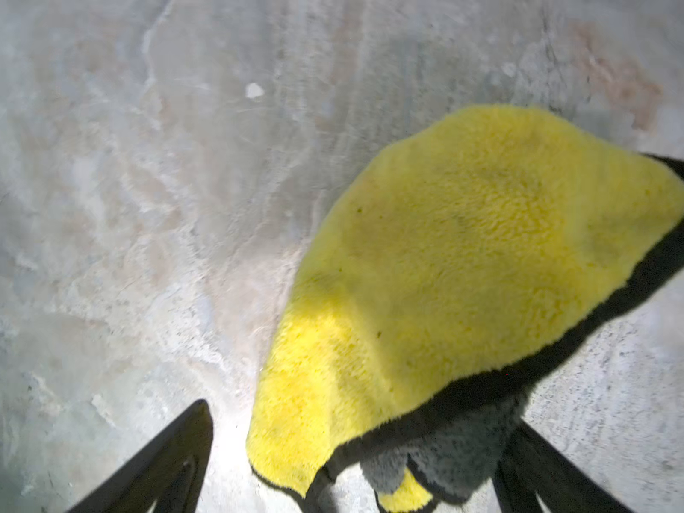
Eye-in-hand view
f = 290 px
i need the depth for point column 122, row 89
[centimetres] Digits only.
14.9
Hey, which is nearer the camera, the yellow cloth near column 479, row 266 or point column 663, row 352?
yellow cloth near column 479, row 266
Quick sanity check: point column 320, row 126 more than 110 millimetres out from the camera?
yes
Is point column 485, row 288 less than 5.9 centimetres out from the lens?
no
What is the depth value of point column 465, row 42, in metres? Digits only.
0.132
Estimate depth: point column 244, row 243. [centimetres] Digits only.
15.3
